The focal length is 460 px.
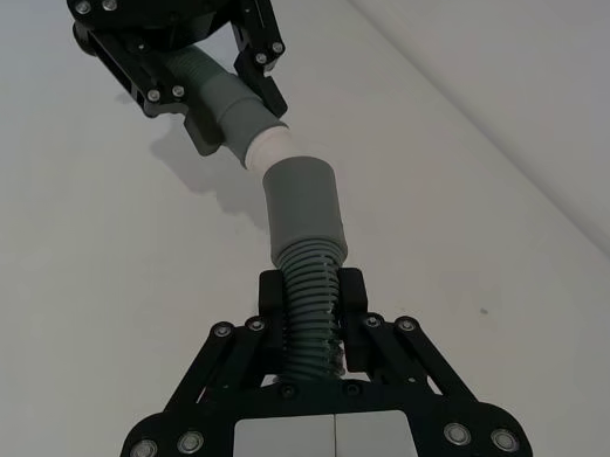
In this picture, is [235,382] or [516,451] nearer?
[516,451]

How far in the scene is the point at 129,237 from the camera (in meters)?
0.286

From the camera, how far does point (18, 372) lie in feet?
0.735

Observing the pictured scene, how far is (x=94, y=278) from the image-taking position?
0.867 ft

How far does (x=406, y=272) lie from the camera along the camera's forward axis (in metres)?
0.309

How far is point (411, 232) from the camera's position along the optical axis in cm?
33.3

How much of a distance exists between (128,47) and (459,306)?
0.241m

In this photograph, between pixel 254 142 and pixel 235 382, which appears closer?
pixel 235 382

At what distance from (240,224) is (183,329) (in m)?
0.083

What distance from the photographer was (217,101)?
0.197 metres

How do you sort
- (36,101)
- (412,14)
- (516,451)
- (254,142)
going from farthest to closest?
1. (412,14)
2. (36,101)
3. (254,142)
4. (516,451)

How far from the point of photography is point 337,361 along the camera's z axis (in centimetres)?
14.8

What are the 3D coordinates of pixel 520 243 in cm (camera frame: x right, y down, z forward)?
(16.1, 1.1, 34.6)

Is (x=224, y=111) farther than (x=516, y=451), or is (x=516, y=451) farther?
(x=224, y=111)

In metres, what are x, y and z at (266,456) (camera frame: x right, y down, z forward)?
(-0.008, 0.049, 0.096)

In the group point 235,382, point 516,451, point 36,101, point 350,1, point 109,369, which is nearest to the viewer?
point 516,451

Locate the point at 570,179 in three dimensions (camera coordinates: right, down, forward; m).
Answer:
(0.233, -0.043, 0.406)

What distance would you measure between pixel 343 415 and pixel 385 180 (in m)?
0.276

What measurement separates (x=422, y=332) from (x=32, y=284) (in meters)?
0.221

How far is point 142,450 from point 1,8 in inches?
18.32

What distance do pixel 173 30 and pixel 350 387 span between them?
0.528ft

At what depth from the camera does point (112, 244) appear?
281 millimetres

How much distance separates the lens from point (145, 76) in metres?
0.188
